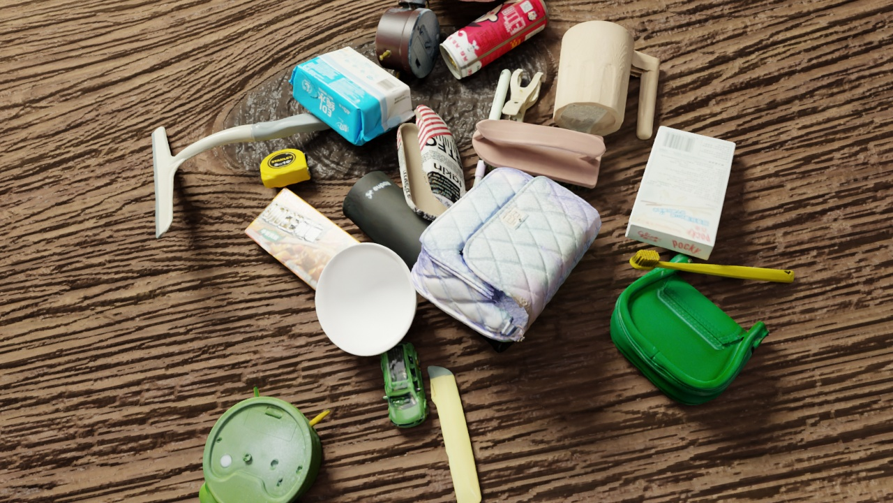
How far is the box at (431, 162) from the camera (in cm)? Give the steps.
Edge pixels: (420, 104), (438, 216)
Physical span: about 13.0 cm
Apparent span = sqrt((438 - 420)^2 + (216 - 104)^2) = 113 px
Focal length: about 640 px
Depth = focal length * physical span / apparent span = 640 * 13.0 / 113 = 73.6 cm
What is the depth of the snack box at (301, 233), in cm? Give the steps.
Edge pixels: (264, 209), (329, 261)
Physical span: about 9.9 cm
Apparent span = sqrt((329 - 264)^2 + (261 - 209)^2) = 83 px
Depth = focal length * physical span / apparent span = 640 * 9.9 / 83 = 76.3 cm
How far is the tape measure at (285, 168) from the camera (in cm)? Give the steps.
Edge pixels: (260, 174), (307, 161)
Physical span: about 6.0 cm
Apparent span = sqrt((307 - 260)^2 + (174 - 161)^2) = 49 px
Depth = focal length * physical span / apparent span = 640 * 6.0 / 49 = 78.4 cm
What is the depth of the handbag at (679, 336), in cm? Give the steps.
Edge pixels: (622, 292), (736, 376)
Physical span: about 14.1 cm
Apparent span = sqrt((736 - 622)^2 + (376 - 292)^2) = 142 px
Depth = focal length * physical span / apparent span = 640 * 14.1 / 142 = 63.5 cm
